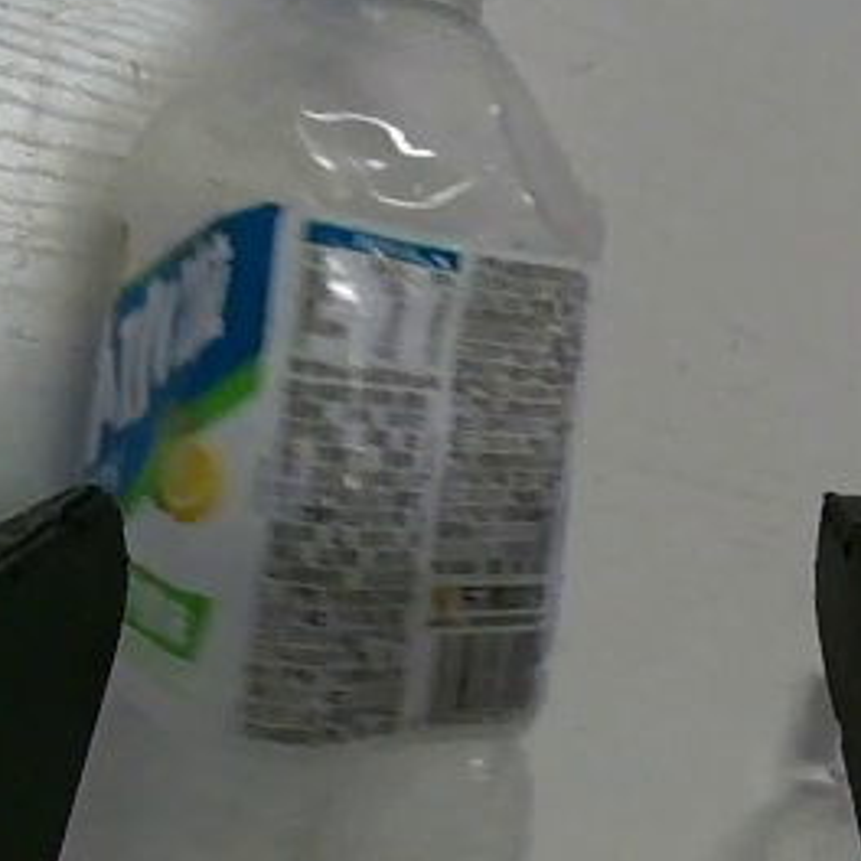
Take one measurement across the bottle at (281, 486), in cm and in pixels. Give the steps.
Real size ≈ 6.7 cm
Opposite edges: (89, 463), (562, 521)
Size in the image = sqrt((562 - 89)^2 + (521 - 463)^2) = 477 px
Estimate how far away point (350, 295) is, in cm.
16.3
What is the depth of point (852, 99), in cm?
28.9
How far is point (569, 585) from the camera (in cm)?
26.2
